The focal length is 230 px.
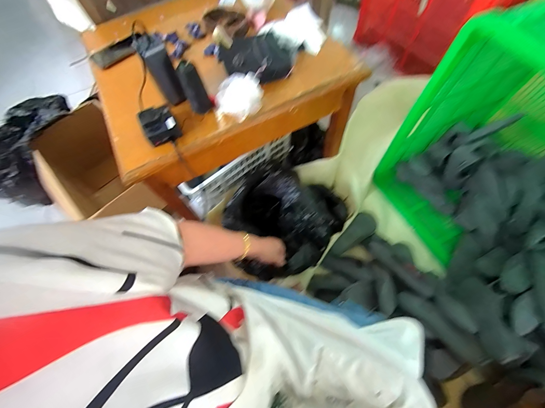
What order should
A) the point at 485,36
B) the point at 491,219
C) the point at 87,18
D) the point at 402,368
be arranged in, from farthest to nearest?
the point at 491,219
the point at 87,18
the point at 485,36
the point at 402,368

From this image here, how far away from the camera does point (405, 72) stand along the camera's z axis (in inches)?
52.57

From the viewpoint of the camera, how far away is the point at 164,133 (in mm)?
491

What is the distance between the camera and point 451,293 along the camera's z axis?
0.747m

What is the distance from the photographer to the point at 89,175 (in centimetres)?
109.0

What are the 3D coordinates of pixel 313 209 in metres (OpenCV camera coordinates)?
(0.126, 0.018, 0.725)

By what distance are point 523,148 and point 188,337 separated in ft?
4.488

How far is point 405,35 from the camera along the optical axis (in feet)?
4.074

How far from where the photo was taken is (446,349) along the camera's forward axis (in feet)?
2.253

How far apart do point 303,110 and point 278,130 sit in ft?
0.266

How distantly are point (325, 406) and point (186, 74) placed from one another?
701mm

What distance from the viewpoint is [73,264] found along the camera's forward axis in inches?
6.23

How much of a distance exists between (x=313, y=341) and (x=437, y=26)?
1484 mm

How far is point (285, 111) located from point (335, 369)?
1.767ft

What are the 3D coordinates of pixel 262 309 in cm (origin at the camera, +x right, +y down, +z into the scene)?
(-1.8, 20.2, 45.0)

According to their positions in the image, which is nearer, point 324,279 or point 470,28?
point 470,28

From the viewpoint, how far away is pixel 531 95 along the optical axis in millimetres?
885

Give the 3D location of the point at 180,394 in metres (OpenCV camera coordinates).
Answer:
(-0.072, 0.150, 0.185)

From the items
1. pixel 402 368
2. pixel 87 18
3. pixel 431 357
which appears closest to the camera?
pixel 402 368

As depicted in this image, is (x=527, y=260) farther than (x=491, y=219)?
No

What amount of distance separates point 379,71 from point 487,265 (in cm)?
113.8

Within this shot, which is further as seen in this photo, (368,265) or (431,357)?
(368,265)

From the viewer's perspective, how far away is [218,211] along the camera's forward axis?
0.876 meters
